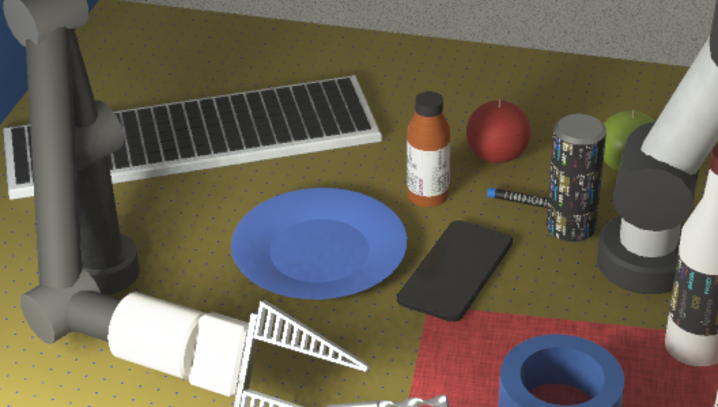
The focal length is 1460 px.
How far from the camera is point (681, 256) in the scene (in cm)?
136.3

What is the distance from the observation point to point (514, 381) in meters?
1.34

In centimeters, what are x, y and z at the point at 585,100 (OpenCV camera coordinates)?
(27.3, -12.4, 178.3)

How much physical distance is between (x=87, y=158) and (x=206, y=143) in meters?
0.30

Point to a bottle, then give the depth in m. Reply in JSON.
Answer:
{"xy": [429, 151], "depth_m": 1.577}

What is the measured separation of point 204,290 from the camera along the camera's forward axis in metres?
1.52

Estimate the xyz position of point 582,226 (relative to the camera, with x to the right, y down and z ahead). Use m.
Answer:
(0.235, 0.024, 1.553)

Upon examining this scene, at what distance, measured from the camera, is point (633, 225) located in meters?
1.46

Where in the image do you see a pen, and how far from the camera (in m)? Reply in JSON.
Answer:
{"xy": [517, 198], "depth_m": 1.619}

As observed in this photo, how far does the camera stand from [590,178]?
59.72 inches

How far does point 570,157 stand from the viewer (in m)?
1.50

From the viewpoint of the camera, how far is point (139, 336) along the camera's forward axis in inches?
51.84

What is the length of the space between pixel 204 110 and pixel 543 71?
0.42m

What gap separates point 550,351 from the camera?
4.509 feet

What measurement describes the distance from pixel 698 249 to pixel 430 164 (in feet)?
1.15
